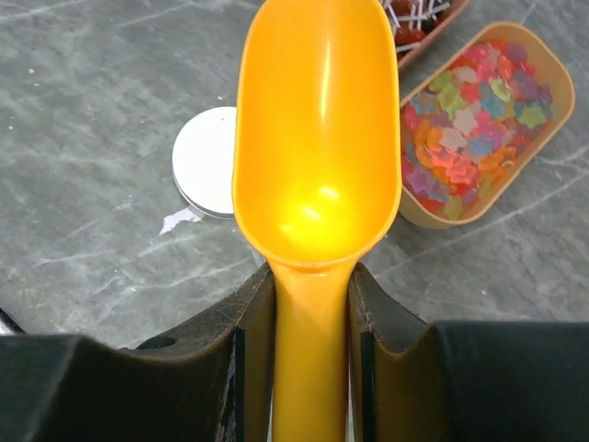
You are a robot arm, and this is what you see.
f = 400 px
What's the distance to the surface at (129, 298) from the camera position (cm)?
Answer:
About 28.5 cm.
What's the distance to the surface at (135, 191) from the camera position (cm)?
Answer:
About 29.8 cm.
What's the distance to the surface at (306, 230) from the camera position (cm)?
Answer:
About 14.6 cm.
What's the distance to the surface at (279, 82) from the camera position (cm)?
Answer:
About 15.9 cm.
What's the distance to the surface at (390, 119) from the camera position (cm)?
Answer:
About 14.0 cm.
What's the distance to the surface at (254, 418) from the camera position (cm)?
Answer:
About 9.2 cm.
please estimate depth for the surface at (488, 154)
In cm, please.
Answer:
About 30.7 cm.
